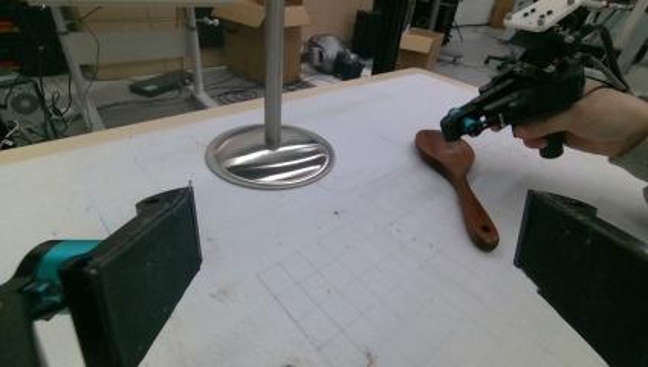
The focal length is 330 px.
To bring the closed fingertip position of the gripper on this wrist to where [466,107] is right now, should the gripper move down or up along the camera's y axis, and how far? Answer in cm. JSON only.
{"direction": "up", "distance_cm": 8.8}

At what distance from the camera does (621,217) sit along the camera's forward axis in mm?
359

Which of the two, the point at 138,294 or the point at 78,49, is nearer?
the point at 138,294

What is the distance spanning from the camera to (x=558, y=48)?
0.30 m

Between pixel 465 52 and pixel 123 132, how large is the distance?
4069 mm

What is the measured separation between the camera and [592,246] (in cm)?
6.9

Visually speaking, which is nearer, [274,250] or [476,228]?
[274,250]

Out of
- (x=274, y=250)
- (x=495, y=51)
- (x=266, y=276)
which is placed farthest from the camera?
(x=495, y=51)

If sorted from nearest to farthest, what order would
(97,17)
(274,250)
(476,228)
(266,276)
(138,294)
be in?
(138,294), (266,276), (274,250), (476,228), (97,17)

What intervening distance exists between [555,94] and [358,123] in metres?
0.25

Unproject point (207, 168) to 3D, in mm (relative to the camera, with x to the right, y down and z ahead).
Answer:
(-126, -16, 356)

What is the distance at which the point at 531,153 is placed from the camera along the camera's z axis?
464 millimetres

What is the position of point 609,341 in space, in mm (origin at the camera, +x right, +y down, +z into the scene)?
(57, 31, 66)

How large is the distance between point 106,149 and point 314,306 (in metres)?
0.30

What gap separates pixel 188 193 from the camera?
8.7 centimetres

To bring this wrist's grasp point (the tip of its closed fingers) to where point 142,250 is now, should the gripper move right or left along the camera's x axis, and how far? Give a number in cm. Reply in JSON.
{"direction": "left", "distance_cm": 4.5}

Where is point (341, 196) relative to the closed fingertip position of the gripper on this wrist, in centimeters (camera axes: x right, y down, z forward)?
(0.8, 0.6, 22.4)

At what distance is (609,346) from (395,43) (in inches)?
63.04

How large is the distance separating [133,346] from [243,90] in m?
2.24

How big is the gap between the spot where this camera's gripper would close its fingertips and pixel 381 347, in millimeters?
141

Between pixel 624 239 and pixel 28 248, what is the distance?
0.34 m

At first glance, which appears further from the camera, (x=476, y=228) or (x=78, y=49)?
(x=78, y=49)

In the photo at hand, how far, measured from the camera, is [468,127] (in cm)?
33.1

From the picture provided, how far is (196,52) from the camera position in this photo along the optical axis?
1.87 meters

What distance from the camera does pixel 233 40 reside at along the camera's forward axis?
227.7 cm

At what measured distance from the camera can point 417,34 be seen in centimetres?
275.3

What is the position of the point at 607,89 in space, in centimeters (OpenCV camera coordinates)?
(27.5, -9.1, 32.0)
